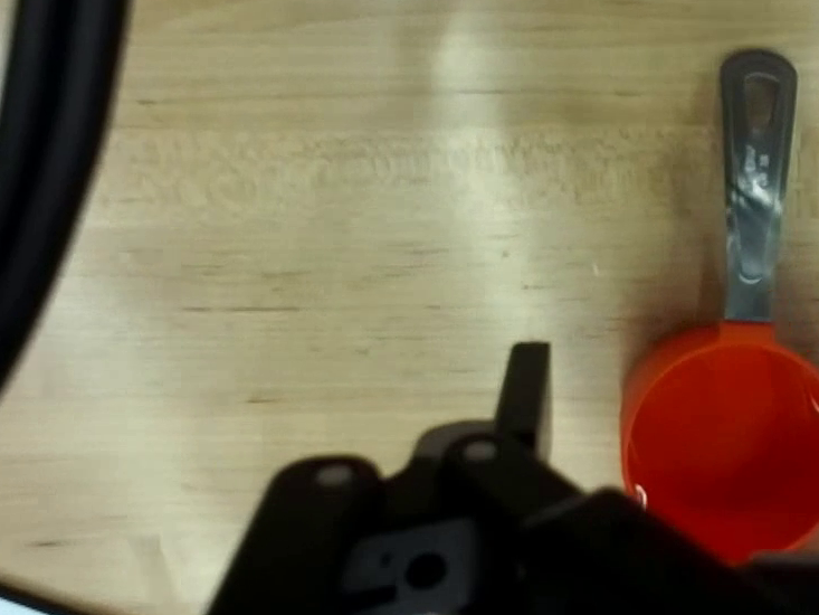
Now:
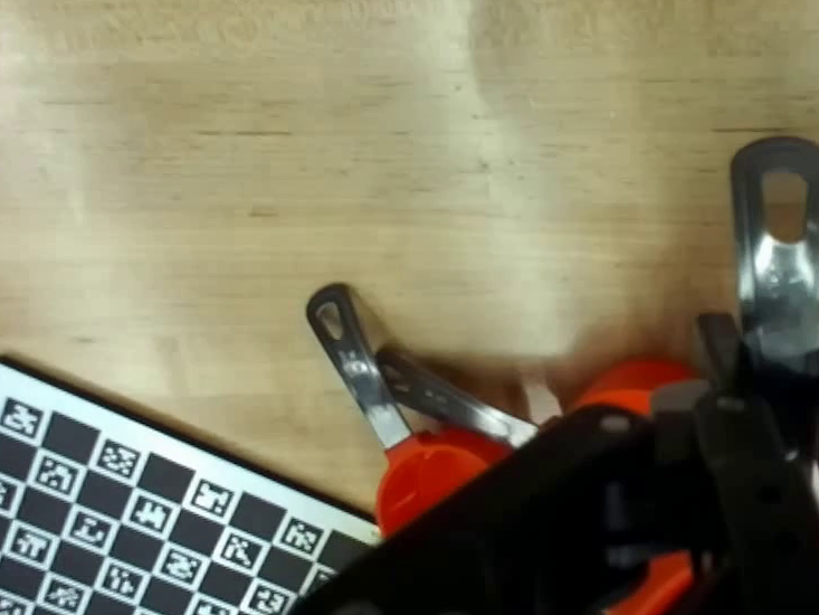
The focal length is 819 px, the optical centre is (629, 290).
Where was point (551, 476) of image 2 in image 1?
on the gripper
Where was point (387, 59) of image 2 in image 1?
[418, 224]
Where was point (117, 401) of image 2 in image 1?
[86, 611]
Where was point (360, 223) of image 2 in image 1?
[382, 408]
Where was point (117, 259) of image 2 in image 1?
[84, 453]
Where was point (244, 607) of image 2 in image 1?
out of view
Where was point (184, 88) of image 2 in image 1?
[165, 259]
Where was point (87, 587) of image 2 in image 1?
out of view
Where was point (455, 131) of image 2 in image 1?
[500, 304]
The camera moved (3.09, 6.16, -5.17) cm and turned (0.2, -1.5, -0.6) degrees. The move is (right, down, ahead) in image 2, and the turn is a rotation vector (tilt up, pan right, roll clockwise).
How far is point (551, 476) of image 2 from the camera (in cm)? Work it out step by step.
In image 1: it moves with the camera, so can't triangulate
Estimated depth ~ 10.7 cm
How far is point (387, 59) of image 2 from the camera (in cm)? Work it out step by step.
In image 1: (418, 224)
Lens distortion: small
With the camera's turn undone = (418, 224) rotated by (-0.2, 1.5, 0.6) degrees = (441, 225)
Disparity in y = 225 - 59 = 166 px
Pixels from centre = 225 - 290 = -65 px
Depth = (focal length * move down - pixels from centre * move ahead) / disparity = (819 * 6.16 - (-65) * (-5.17)) / 166 = (5045.04 - 336.05) / 166 = 4708.99 / 166 = 28.4 cm
